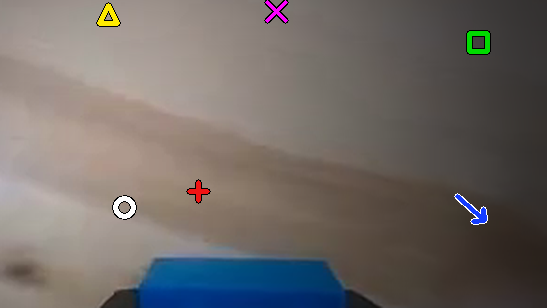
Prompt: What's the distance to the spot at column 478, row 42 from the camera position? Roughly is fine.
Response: around 10 centimeters

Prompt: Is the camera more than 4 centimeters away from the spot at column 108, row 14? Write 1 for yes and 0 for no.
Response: 1

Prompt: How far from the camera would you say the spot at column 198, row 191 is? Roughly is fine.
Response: around 10 centimeters

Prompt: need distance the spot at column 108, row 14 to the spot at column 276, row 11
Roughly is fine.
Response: around 3 centimeters

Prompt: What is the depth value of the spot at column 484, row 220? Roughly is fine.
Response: around 10 centimeters

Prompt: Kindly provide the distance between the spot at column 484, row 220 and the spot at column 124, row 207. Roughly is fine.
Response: around 6 centimeters

